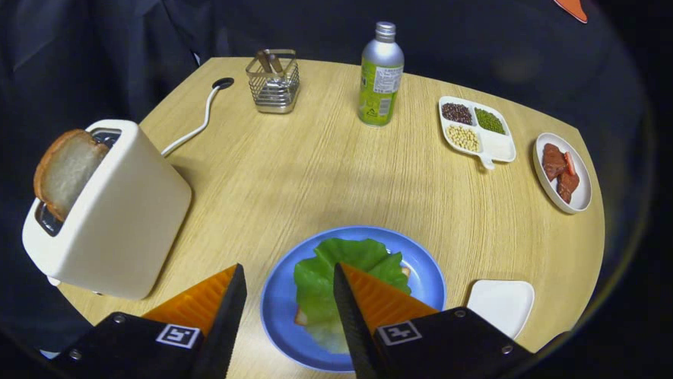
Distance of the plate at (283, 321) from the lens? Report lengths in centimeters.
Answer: 23.8 centimeters or so.
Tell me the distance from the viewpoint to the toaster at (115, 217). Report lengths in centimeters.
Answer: Roughly 17.4 centimeters from the viewpoint.
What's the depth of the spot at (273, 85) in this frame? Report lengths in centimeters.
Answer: The depth is 38.5 centimeters.
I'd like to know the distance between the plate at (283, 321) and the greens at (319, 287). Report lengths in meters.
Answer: 0.062 meters
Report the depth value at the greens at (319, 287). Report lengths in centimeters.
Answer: The camera is 25.4 centimeters from the greens at (319, 287).
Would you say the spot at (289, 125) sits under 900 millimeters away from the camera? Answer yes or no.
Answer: yes
